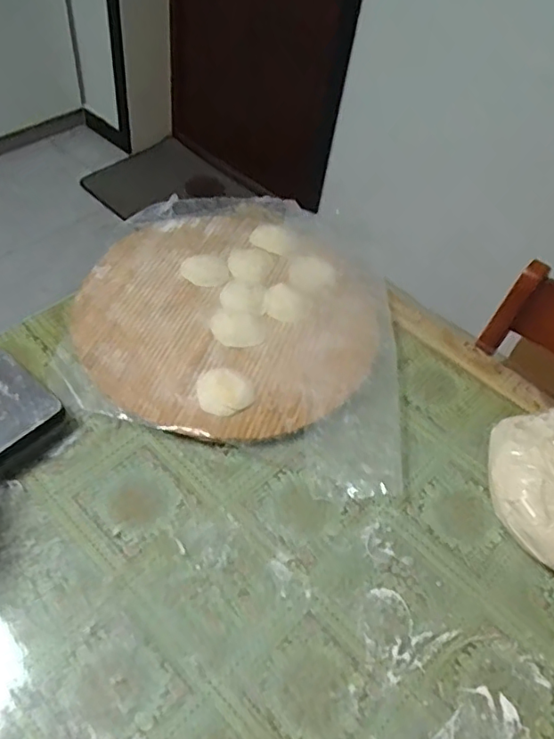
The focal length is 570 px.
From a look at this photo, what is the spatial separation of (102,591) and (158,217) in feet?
1.913

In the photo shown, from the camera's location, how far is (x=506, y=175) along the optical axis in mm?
1500

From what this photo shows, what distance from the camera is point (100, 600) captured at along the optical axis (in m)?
0.539

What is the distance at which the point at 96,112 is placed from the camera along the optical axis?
220.9 cm

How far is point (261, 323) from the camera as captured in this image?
761mm

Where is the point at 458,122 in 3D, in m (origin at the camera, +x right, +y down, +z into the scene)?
(0.451, -0.616, 1.456)

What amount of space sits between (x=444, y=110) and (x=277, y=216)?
79.4 cm

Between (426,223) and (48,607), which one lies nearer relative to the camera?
(48,607)

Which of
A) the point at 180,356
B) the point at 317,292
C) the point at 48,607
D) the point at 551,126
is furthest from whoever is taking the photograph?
the point at 551,126

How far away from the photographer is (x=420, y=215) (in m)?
1.659

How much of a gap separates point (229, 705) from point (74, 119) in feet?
7.590

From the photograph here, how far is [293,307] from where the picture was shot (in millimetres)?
783

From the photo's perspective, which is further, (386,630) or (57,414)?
(57,414)

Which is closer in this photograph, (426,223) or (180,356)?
(180,356)

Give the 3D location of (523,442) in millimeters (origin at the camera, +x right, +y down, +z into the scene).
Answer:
(275, 82, 652)

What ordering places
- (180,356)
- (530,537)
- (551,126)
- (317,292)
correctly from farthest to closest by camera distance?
(551,126)
(317,292)
(180,356)
(530,537)

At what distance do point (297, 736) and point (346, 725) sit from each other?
4.5cm

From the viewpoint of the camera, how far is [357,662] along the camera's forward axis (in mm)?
537

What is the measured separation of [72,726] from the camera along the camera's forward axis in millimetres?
473

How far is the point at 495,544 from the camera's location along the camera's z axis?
24.71 inches

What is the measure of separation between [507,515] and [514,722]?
0.193 meters

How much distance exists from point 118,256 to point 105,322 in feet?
0.388

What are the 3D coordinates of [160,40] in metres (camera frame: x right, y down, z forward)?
(-0.430, -1.210, 2.107)
